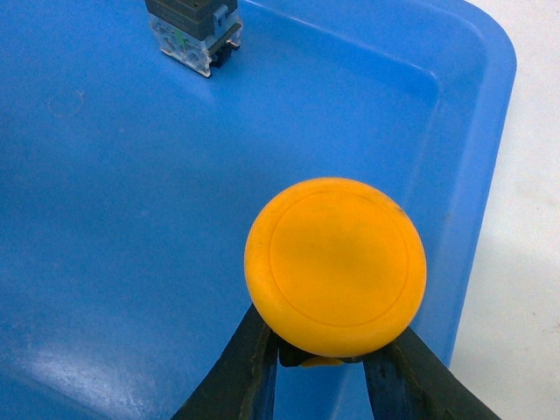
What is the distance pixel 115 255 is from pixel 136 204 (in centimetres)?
2.5

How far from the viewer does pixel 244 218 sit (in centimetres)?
15.6

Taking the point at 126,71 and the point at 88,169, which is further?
the point at 126,71

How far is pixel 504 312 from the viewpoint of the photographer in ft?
0.50

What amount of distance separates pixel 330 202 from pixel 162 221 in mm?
99

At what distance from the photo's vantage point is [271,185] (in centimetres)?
16.3

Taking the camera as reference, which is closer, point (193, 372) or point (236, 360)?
point (236, 360)

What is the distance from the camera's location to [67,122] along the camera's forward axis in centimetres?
17.0

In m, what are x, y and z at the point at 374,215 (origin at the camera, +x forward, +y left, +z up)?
(0.077, -0.020, 0.000)

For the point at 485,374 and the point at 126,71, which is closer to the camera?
the point at 485,374

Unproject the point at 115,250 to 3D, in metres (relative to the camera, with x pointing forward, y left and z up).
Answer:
(0.147, 0.072, -0.015)

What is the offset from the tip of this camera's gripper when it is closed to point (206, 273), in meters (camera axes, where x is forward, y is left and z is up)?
(0.044, 0.042, -0.001)

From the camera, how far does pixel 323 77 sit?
0.19 m

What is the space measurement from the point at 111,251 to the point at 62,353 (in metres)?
0.04

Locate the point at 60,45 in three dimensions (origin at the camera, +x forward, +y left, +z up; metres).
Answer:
(0.188, 0.122, 0.093)

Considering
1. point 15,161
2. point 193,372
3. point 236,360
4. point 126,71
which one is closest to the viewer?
point 236,360

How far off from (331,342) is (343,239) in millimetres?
21

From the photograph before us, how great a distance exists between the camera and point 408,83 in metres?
0.19

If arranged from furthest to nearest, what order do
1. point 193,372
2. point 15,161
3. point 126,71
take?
point 126,71 > point 15,161 > point 193,372

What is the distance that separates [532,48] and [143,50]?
23.2cm

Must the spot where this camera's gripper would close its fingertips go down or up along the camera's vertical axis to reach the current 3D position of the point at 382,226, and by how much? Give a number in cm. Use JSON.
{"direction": "up", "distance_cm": 2.1}

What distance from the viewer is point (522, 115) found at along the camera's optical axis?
194mm

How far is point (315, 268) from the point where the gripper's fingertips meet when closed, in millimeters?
32

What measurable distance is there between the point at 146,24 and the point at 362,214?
189 millimetres

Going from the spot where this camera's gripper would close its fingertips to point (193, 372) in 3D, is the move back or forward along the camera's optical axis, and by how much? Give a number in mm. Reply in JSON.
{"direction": "forward", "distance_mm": 30}

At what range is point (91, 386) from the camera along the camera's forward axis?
0.13 metres

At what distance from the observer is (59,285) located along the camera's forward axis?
14.0 centimetres
